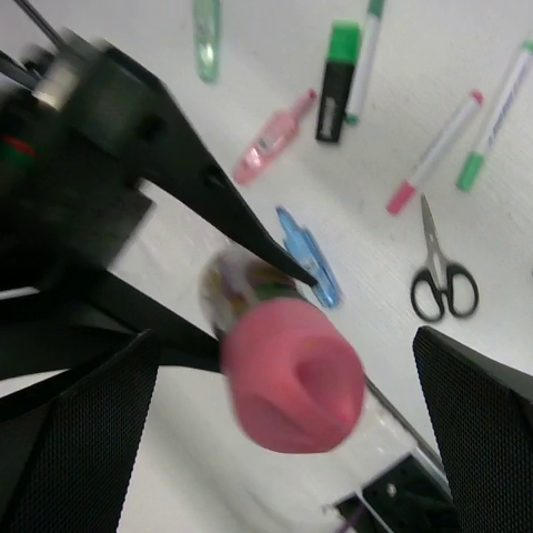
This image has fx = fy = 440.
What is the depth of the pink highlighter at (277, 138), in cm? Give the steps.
True size ≈ 2.9 cm
Edge pixels: (264, 126), (285, 145)
Size in the image = √((285 - 264)² + (145 - 126)²) = 28 px
Depth = focal length × true size / size in the image = 440 × 2.9 / 28 = 45.6 cm
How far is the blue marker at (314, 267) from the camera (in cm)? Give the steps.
True size ≈ 11.4 cm
Edge pixels: (277, 208), (338, 304)
Size in the image = √((338 - 277)² + (304 - 208)²) = 114 px
Depth = focal length × true size / size in the image = 440 × 11.4 / 114 = 44.0 cm
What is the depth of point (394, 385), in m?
0.43
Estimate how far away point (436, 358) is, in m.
0.13
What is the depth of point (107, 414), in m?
0.10
